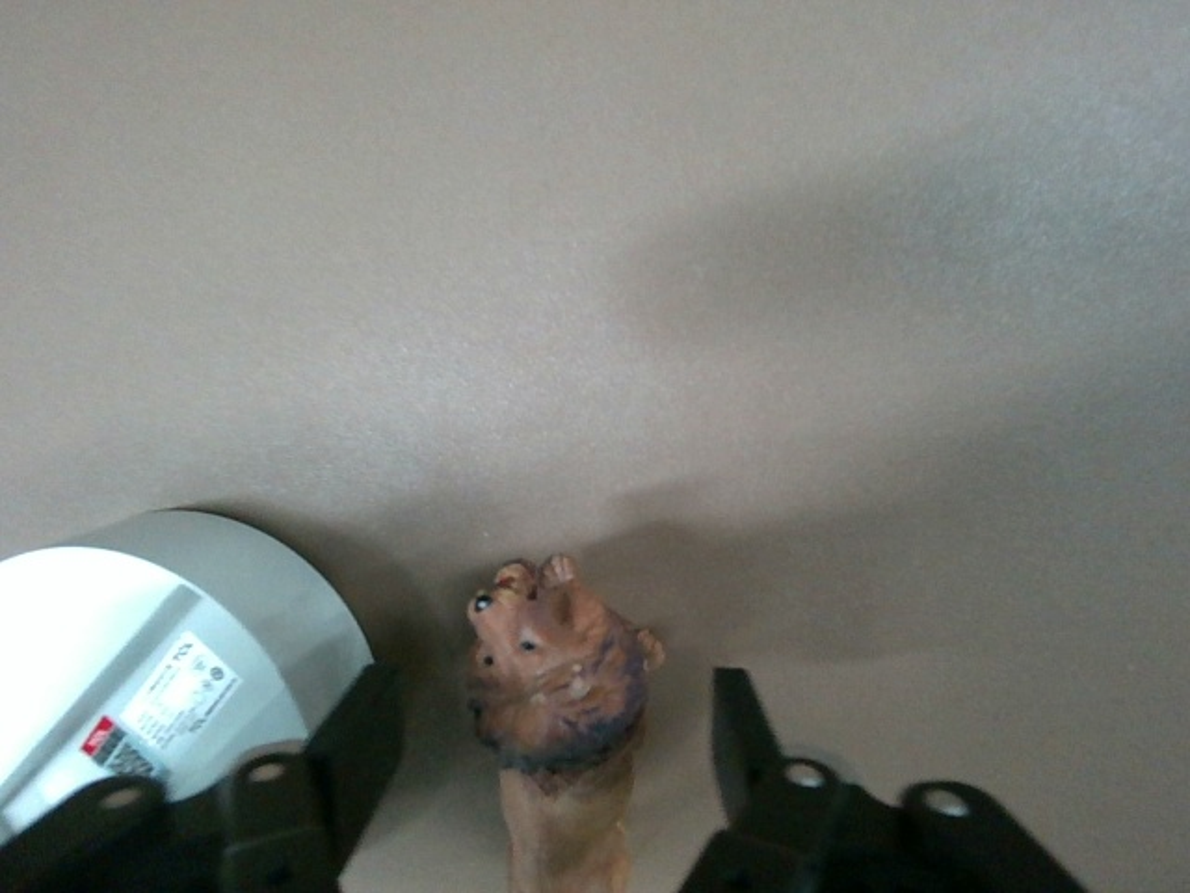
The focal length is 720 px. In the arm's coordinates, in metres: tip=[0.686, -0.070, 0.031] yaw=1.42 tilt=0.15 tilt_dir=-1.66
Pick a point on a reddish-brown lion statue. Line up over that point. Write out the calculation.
Reddish-brown lion statue: at (558, 678)
Spot straight below the gripper: (555, 727)
Gap right in the image ≈ 0.009 m
Gap up in the image ≈ 0.027 m
Image right, in the arm's axes = (cos(yaw), sin(yaw)) = (cos(1.42), sin(1.42)) = (0.150, 0.989)
Image up, in the arm's axes = (-sin(yaw), cos(yaw)) = (-0.989, 0.150)
Move = gap right · image right + gap up · image up = 0.009 · (0.150, 0.989) + 0.027 · (-0.989, 0.150) = (-0.025, 0.013) m
Target = tip + move = (0.686, -0.070) + (-0.025, 0.013) = (0.661, -0.057) m
Distance to move = √((-0.025)² + 0.013²) = 0.028 m
Lined up before moving (within 0.02 m)? 0.028 ≥ 0.02, so no
